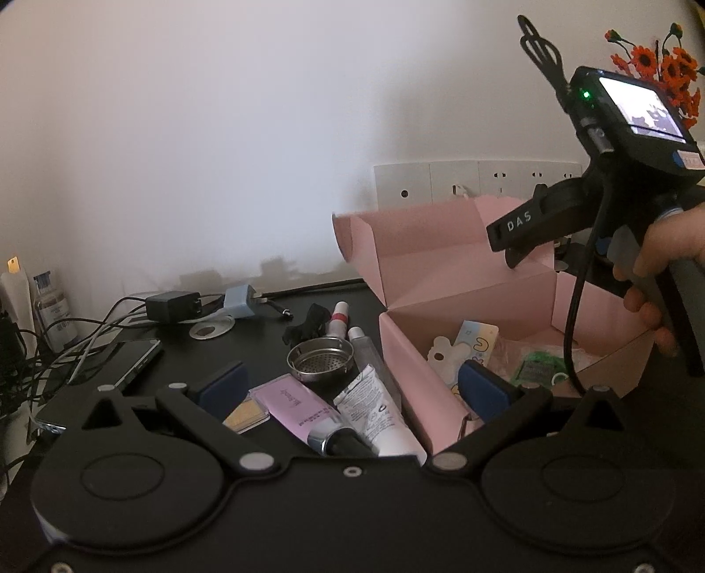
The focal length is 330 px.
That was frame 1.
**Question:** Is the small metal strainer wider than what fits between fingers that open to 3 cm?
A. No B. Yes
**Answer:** B.

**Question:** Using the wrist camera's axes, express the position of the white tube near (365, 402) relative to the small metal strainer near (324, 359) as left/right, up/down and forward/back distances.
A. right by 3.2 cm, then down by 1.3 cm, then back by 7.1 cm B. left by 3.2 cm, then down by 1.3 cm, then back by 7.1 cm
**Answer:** A.

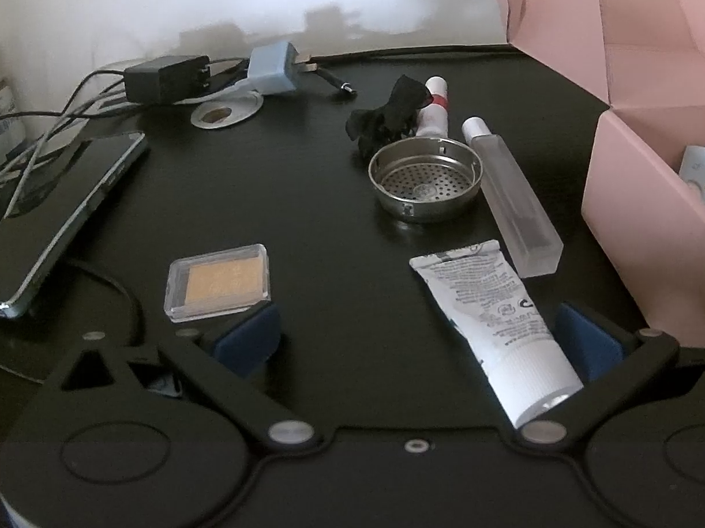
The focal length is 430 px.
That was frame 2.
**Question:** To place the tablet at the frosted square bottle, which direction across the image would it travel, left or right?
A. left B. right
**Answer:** B.

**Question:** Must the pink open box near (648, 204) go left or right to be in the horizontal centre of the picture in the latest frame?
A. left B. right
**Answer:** A.

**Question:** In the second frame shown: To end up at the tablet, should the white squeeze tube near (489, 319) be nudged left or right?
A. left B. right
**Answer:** A.

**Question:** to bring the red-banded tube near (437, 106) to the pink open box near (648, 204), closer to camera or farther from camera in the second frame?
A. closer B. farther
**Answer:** A.

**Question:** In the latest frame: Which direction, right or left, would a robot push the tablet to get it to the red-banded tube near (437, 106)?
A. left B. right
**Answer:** B.

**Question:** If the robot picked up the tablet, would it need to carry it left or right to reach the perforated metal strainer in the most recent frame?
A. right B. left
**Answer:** A.

